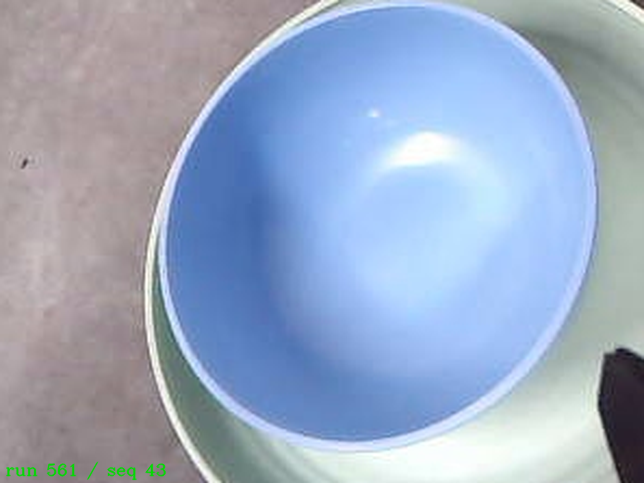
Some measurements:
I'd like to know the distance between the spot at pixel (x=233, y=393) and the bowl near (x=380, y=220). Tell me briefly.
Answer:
Best guess: 8.9 centimetres.
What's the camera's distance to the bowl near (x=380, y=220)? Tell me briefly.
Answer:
34.6 centimetres, roughly.
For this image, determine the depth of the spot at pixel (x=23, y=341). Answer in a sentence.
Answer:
I'd estimate 40.6 centimetres.
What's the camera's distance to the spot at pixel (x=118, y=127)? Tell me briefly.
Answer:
Roughly 41.6 centimetres.
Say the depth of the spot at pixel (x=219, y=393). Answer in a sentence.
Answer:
It's 29.1 centimetres away.
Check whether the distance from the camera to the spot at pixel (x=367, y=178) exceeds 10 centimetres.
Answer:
Yes.
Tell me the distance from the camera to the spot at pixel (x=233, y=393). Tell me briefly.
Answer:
About 29.2 centimetres from the camera.
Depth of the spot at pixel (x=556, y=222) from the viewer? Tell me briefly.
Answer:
30.3 centimetres from the camera.
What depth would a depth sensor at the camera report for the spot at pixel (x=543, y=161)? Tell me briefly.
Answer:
Depth: 31.1 centimetres.
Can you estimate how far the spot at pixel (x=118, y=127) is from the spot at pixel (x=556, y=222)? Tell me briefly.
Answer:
~20.0 centimetres
